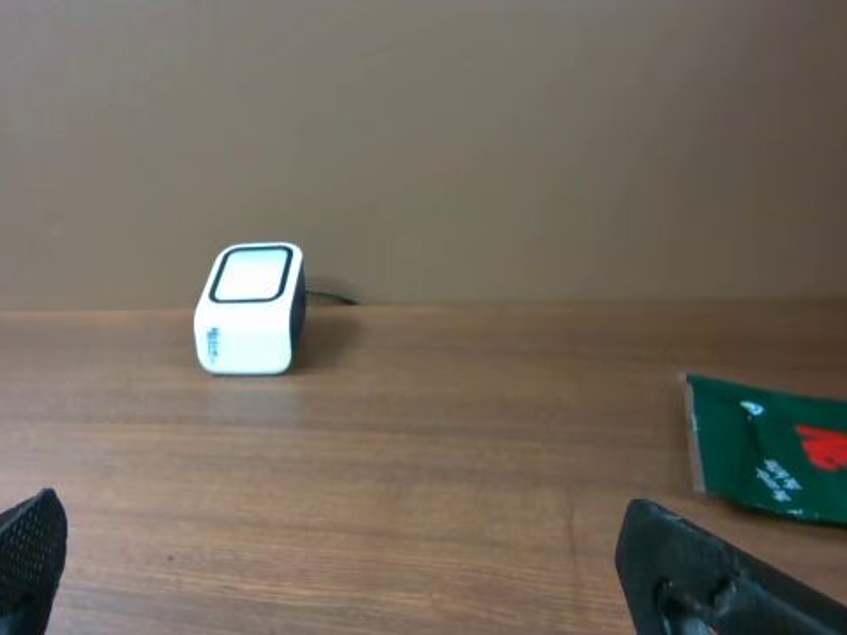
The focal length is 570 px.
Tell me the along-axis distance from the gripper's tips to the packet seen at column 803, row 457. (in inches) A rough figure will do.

8 inches.

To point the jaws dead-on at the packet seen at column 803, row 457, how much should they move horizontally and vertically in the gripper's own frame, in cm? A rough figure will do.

Right: 28 centimeters; down: 15 centimeters.

